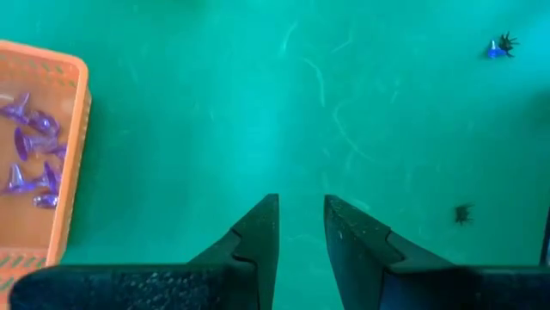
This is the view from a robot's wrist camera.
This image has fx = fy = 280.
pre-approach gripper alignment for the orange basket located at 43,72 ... left: 16 centimetres / up: 5 centimetres
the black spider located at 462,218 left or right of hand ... right
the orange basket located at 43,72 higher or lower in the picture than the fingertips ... higher
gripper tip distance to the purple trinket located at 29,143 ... 22 centimetres
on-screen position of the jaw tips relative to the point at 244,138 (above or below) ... below
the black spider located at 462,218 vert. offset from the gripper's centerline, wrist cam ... down: 13 centimetres
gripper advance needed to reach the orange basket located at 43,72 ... 9 centimetres
